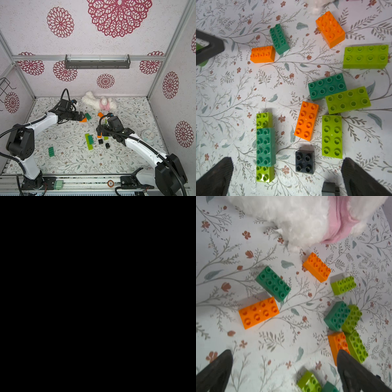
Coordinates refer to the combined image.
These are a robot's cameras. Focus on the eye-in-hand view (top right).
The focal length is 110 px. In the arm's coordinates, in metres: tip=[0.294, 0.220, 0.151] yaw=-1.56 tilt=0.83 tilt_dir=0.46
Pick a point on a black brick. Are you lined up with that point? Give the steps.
Black brick: pixel (305, 163)
Going straight down, the gripper lands at: (319, 147)
Gap right in the image ≈ -0.022 m
Gap up in the image ≈ -0.024 m
Image right, in the arm's axes = (cos(yaw), sin(yaw)) = (cos(-1.56), sin(-1.56)) = (0.011, -1.000)
Image up, in the arm's axes = (-sin(yaw), cos(yaw)) = (1.000, 0.011)
Move = gap right × image right + gap up × image up = -0.022 × (0.011, -1.000) + (-0.024) × (1.000, 0.011) = (-0.024, 0.022) m
New position = tip + move = (0.294, 0.220) + (-0.024, 0.022) = (0.270, 0.242) m
Distance to move = √((-0.024)² + 0.022²) = 0.033 m
Lined up (within 0.02 m)? 0.033 ≥ 0.02, so no
